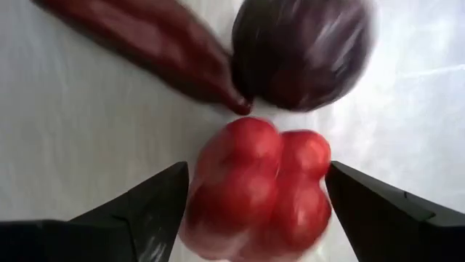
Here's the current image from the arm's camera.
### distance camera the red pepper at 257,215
8.0 centimeters.

